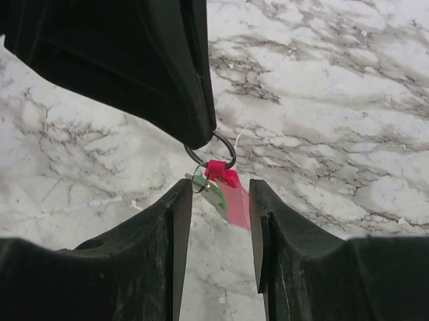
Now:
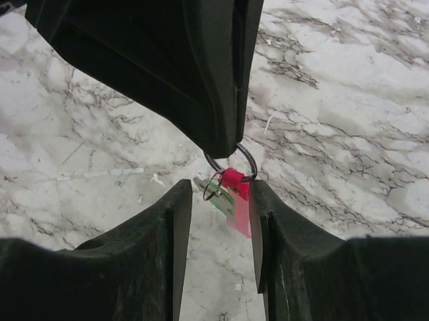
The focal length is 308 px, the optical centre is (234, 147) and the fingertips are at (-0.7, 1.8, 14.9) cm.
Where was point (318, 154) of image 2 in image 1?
[287, 164]
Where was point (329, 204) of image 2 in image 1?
[301, 209]
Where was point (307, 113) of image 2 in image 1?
[272, 128]
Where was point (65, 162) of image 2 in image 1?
[43, 199]
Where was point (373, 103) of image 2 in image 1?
[332, 112]
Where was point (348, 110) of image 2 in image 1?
[310, 121]
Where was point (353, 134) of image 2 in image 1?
[316, 142]
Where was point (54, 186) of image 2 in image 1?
[35, 224]
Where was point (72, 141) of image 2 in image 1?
[49, 178]
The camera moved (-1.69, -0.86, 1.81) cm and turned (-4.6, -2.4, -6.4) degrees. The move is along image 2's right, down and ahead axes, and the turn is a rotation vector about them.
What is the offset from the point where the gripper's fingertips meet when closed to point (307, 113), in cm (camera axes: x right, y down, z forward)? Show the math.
In image 1: (272, 128)
Lens distortion: small
With the camera's turn undone = (272, 128) rotated by (4.6, 2.4, 6.4) degrees = (289, 108)
Disparity in x = 289 - 307 = -18 px
Pixels from centre = 289 - 234 = 55 px
Depth = (focal length * move right - pixels from centre * move ahead) / disparity = (308 * (-1.69) - 55 * 1.81) / (-18) = (-520.52 - 99.55) / (-18) = -620.07 / (-18) = 34.4 cm
Right of the camera = (x - centre x) * depth / focal length = (307 - 234) * 34.4 / 308 = 8.2 cm
Down from the camera = (y - centre y) * depth / focal length = (113 - 147) * 34.4 / 308 = -3.8 cm
Offset = (right, down, depth) - fingertips = (8.2, -3.8, 34.4) - (-0.7, 1.8, 14.9) = (8.9, -5.6, 19.5) cm
Would the fingertips close on that exact spot? no
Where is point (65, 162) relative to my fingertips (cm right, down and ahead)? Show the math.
In image 1: (43, 199)
Lens distortion: small
With the camera's turn undone = (43, 199) rotated by (4.6, 2.4, 6.4) degrees = (59, 153)
Disparity in y = 153 - 162 = -9 px, too small to triangulate
Depth ~ 32.4 cm
Right of the camera ~ -18.0 cm
Down from the camera ~ 1.5 cm
Offset = (right, down, depth) - fingertips = (-18.0, 1.5, 32.4) - (-0.7, 1.8, 14.9) = (-17.3, -0.3, 17.5) cm
Would the fingertips close on that exact spot? no
